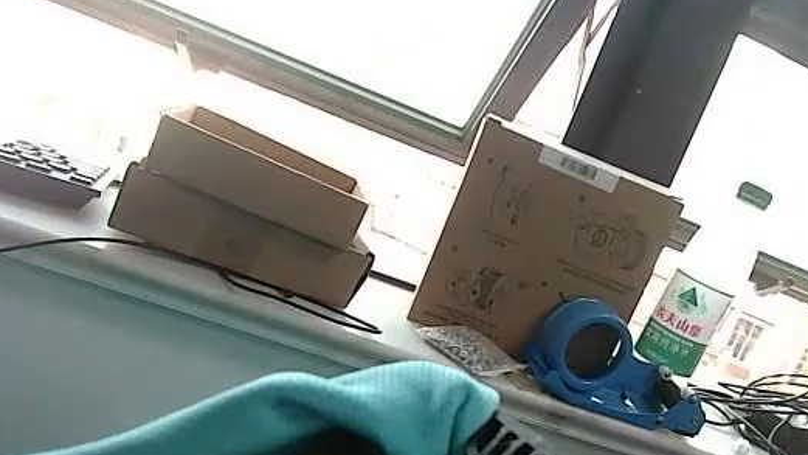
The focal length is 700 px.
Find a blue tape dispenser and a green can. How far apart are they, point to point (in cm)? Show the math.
Blue tape dispenser: pixel (602, 362), depth: about 66.9 cm
Green can: pixel (687, 323), depth: about 73.7 cm
Difference in the image plane: about 10.7 cm
Depth difference = 73.7 - 66.9 = 6.8 cm
Total distance = sqrt(difference in the image plane^2 + depth difference^2) = sqrt(10.7^2 + 6.8^2) = 12.7 cm
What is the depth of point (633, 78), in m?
0.745
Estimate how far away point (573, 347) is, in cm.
65.6
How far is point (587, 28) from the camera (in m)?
0.821
